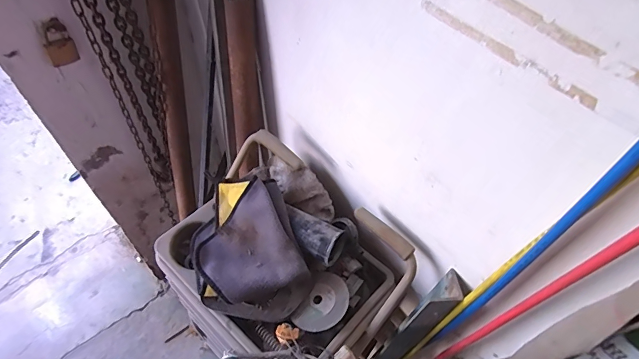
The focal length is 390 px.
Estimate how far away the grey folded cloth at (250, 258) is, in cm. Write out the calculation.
Edges: (256, 177), (256, 321)
Physical size ≈ 24.3 cm
Size in the image = 321 − 177 = 144 px
Depth = focal length × physical size / size in the image = 390 × 24.3 / 144 = 65.8 cm
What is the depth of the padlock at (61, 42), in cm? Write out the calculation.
Edges: (48, 19), (68, 64)
Physical size ≈ 8.7 cm
Size in the image = √((68 − 48)² + (64 − 19)²) = 49 px
Depth = focal length × physical size / size in the image = 390 × 8.7 / 49 = 69.2 cm
